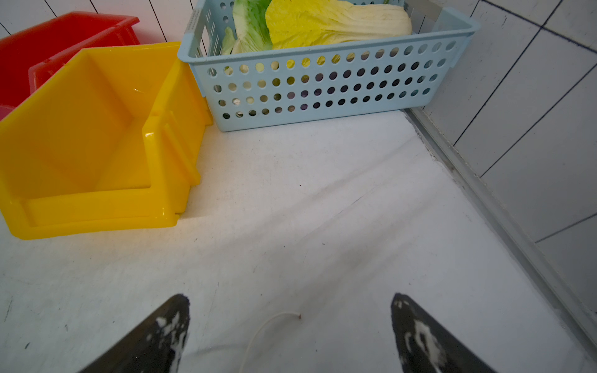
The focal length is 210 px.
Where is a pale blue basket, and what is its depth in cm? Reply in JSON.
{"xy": [392, 74], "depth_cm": 22.4}
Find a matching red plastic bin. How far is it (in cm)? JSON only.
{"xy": [46, 45], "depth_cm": 28.6}
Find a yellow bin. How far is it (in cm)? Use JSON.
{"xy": [100, 141], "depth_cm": 22.4}
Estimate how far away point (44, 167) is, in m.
0.171
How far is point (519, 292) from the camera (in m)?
0.148
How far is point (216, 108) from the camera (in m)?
0.224
